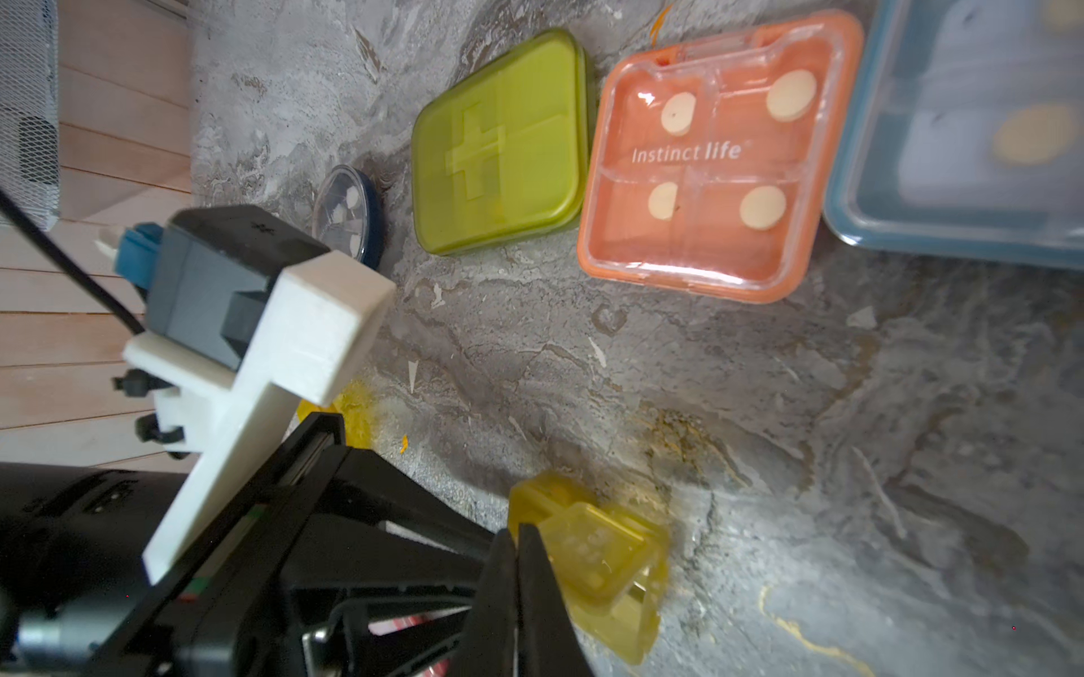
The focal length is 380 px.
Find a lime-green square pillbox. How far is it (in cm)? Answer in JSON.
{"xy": [502, 135], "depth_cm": 15.6}
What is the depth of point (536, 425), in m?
0.176
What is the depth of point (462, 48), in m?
0.202
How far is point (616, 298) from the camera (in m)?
0.151
